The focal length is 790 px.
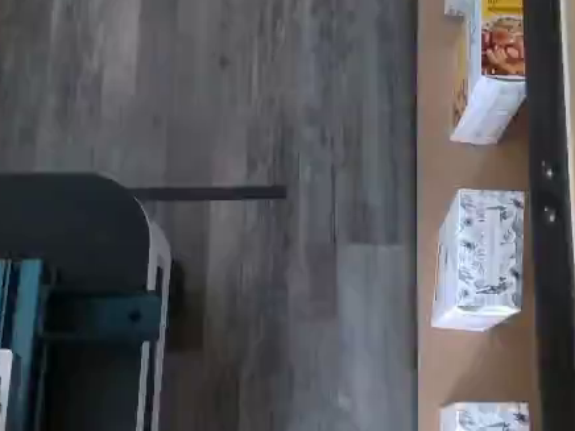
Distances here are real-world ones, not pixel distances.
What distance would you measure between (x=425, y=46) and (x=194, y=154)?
34.5cm

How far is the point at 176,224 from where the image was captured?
1065 mm

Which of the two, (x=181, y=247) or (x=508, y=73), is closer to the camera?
(x=508, y=73)

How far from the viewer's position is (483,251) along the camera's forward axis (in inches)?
32.65

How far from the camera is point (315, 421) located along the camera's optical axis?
0.99 m

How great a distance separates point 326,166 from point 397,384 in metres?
0.30

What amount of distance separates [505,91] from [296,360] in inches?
16.40

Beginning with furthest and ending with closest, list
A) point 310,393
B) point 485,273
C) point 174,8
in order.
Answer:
1. point 174,8
2. point 310,393
3. point 485,273

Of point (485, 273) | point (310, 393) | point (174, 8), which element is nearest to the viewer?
point (485, 273)

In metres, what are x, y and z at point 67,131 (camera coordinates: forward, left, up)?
(1.112, 0.305, 0.117)

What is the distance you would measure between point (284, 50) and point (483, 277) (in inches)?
18.34

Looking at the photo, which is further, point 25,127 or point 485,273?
point 25,127

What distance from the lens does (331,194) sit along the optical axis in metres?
1.05

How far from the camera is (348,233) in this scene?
1.04 meters

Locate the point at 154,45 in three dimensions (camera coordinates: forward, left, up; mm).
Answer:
(1134, 189, 242)

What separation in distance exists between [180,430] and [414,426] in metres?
0.29

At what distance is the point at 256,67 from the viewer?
3.649ft

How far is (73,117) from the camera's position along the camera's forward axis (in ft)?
3.67

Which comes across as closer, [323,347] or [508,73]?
[508,73]

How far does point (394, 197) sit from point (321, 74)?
0.20m

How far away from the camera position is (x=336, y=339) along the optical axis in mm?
1008

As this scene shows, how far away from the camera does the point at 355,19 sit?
1123 millimetres

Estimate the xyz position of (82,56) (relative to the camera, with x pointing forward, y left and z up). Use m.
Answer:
(1.139, 0.292, 0.228)
